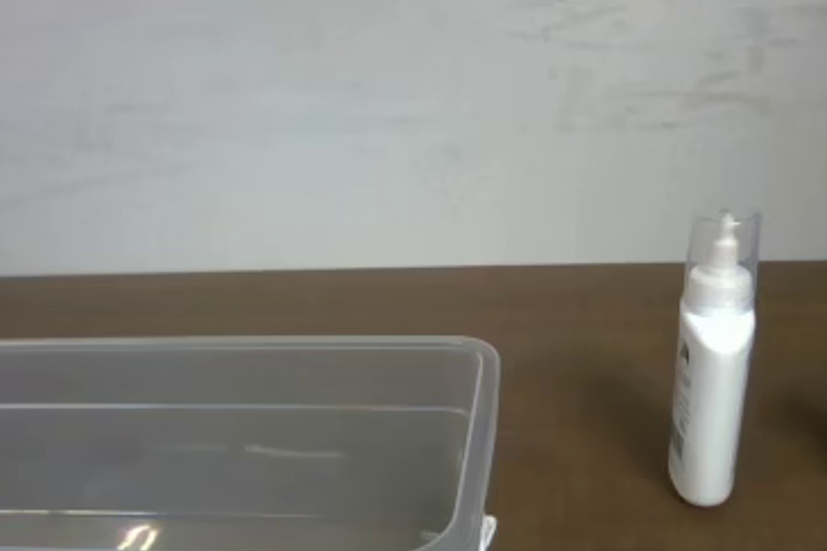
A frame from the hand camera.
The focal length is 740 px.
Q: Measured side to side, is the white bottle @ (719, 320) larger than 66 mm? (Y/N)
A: N
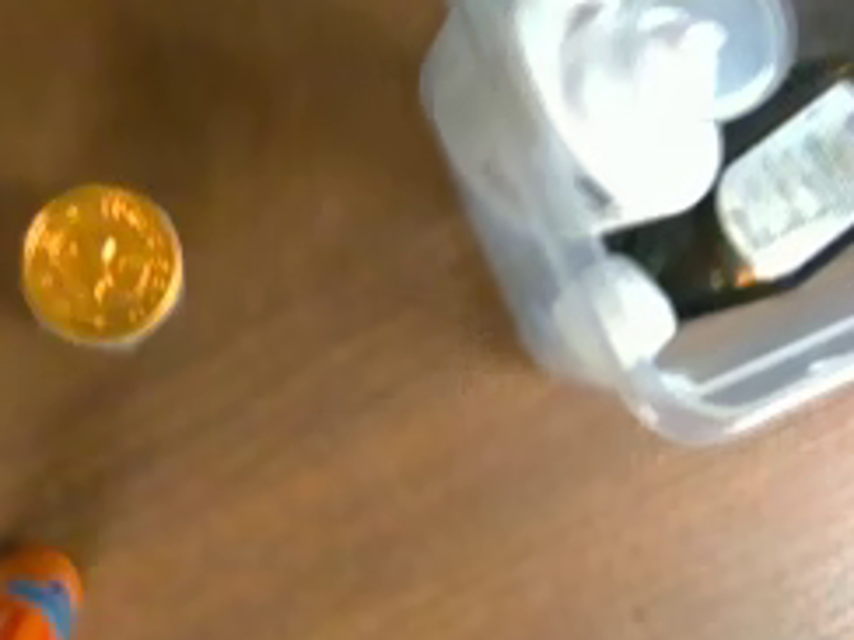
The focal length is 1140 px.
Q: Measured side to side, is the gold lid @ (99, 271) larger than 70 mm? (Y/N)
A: N
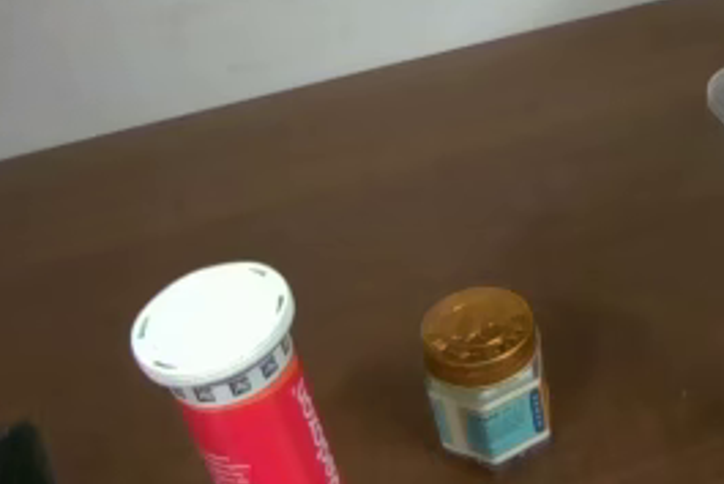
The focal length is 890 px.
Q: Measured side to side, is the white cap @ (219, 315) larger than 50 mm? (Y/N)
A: N
